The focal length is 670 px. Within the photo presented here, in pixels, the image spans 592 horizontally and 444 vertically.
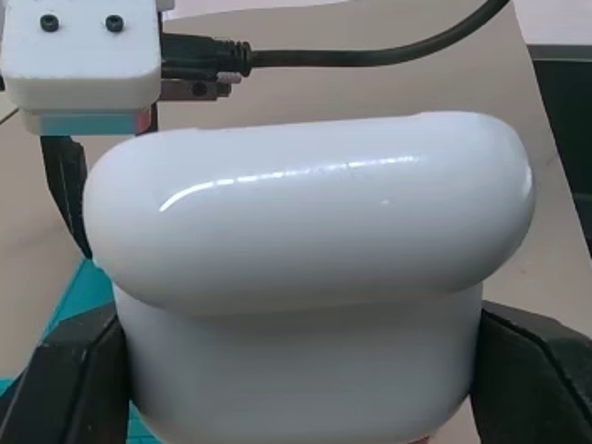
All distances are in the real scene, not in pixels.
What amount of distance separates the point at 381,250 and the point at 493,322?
2.5 cm

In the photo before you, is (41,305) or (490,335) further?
(41,305)

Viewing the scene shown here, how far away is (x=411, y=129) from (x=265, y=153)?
1.7 cm

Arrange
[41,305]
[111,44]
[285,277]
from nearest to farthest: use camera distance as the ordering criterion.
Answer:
1. [285,277]
2. [111,44]
3. [41,305]

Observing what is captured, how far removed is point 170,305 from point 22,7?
160 millimetres

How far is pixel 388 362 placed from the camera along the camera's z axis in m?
0.087

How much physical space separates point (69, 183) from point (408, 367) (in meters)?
0.202

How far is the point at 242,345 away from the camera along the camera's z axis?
0.084m

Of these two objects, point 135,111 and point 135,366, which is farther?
point 135,111

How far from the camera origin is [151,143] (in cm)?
7.7

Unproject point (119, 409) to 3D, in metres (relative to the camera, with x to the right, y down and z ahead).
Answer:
(-0.023, 0.025, 0.084)

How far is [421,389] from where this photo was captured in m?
0.089

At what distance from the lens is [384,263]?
0.074 m

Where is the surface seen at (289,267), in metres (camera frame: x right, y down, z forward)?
(-0.001, 0.005, 0.073)

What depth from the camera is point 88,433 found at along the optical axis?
0.067m

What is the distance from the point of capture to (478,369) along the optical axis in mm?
92

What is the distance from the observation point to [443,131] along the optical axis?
0.078 metres
